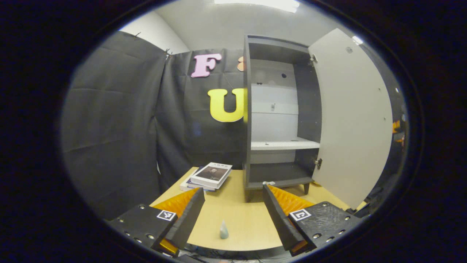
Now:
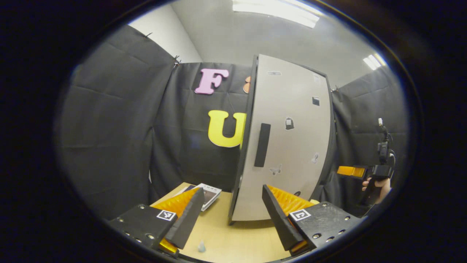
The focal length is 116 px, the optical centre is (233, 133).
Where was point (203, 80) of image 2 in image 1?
[198, 65]
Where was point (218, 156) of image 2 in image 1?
[224, 134]
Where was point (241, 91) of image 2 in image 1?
[236, 70]
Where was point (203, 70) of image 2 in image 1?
[196, 57]
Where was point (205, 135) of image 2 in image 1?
[208, 114]
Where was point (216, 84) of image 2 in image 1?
[211, 66]
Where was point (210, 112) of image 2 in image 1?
[209, 92]
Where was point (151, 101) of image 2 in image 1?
[149, 91]
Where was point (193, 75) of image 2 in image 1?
[187, 62]
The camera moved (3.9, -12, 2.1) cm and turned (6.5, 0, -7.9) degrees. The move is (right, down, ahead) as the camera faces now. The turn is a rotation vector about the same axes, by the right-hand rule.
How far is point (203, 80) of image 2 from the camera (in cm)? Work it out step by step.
In image 1: (198, 65)
Lens distortion: too large to triangulate
Depth by eye: about 104.8 cm
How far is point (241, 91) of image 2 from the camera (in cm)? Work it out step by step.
In image 1: (236, 70)
Lens distortion: too large to triangulate
Depth by eye: about 106.1 cm
